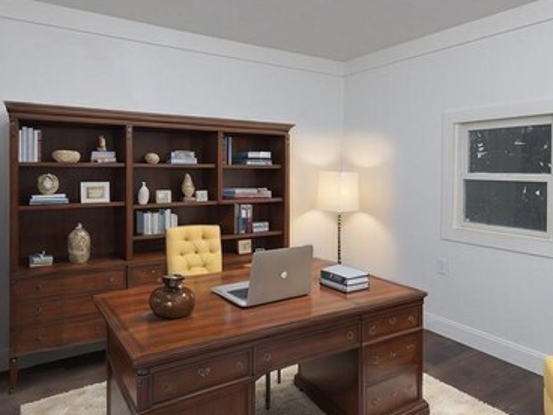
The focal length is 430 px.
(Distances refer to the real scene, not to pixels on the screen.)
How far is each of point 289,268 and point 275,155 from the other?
2.14 metres

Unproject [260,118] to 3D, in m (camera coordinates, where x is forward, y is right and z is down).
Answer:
(4.24, -0.15, -0.90)

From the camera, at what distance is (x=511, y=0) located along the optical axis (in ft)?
9.36

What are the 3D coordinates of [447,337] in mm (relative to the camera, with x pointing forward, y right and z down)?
(3713, 1461, 1092)

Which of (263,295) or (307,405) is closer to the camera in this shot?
(263,295)

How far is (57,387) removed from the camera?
3016 millimetres

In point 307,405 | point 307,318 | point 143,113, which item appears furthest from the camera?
point 143,113

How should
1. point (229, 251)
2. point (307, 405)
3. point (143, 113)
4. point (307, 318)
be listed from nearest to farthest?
point (307, 318) < point (307, 405) < point (143, 113) < point (229, 251)

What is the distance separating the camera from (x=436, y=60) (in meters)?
3.62

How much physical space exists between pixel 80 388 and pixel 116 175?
4.89 feet

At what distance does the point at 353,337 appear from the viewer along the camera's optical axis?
7.19 feet

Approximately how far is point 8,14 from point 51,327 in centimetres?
219

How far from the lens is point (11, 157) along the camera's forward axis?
2.84m

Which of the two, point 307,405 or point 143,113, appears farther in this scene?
point 143,113

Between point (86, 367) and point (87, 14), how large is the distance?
2640 mm

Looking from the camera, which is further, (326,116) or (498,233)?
(326,116)

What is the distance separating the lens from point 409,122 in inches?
154

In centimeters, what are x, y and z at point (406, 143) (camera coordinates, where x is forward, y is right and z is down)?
(396, 123, -61)

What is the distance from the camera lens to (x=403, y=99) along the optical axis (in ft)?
13.0

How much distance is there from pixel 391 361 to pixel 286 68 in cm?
303

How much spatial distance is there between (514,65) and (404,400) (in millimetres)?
2451

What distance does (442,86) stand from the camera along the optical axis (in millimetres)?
3588

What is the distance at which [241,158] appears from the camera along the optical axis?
3.93 metres
